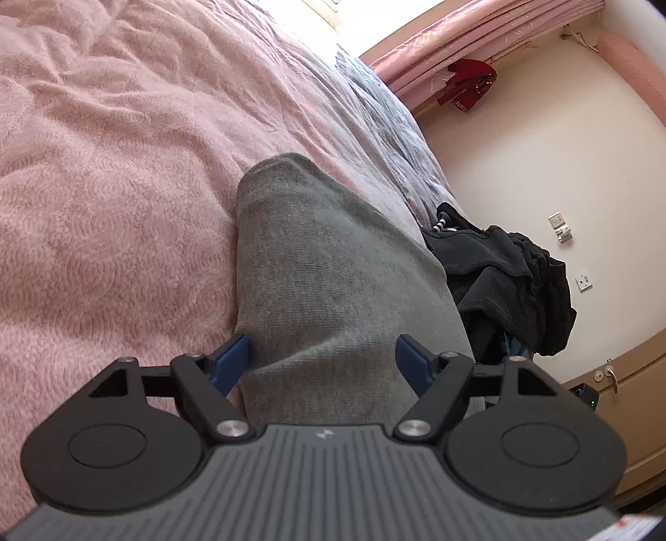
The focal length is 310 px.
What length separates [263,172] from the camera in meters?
0.221

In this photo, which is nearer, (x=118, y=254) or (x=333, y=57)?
(x=118, y=254)

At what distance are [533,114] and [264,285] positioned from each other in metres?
2.335

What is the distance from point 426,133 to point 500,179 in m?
0.751

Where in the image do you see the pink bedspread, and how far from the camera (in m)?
(104, 187), 0.148 m

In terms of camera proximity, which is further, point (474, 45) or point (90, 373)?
point (474, 45)

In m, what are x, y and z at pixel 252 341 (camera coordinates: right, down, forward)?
(-0.040, 0.043, 0.166)

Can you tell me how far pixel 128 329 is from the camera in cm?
13.2

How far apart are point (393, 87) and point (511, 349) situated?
195.9 centimetres

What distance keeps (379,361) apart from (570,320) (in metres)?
0.699

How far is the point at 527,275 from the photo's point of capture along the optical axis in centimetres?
56.4

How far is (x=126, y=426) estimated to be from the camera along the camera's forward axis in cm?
5.3

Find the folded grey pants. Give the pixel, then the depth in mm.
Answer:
[333,283], 193 mm

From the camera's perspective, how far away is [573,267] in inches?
53.18

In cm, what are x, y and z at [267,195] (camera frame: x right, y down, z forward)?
(-4.1, -4.8, 21.1)

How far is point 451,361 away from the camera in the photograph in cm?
9.3

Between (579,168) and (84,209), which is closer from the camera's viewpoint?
(84,209)

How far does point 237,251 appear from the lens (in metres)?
0.206

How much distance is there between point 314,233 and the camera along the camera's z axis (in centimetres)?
20.6
